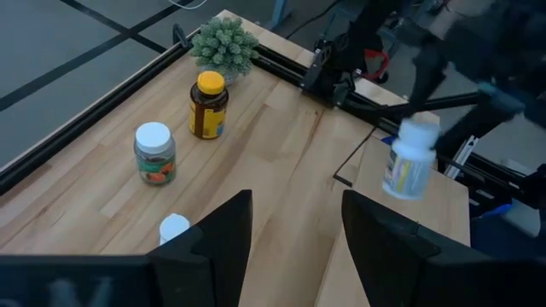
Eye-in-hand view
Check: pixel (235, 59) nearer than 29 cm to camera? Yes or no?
No.
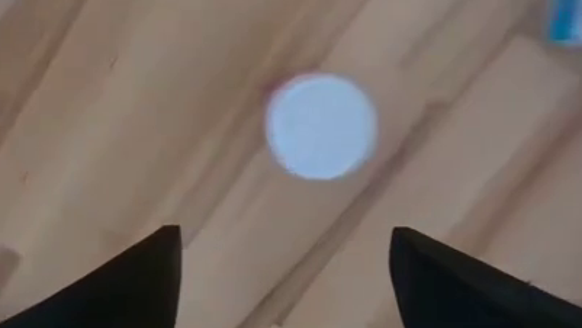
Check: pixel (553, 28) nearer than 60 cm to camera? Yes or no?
Yes.
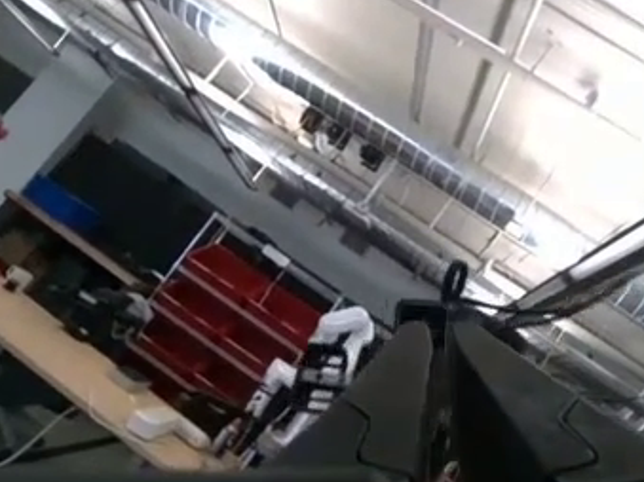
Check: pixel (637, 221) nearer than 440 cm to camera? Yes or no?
Yes.
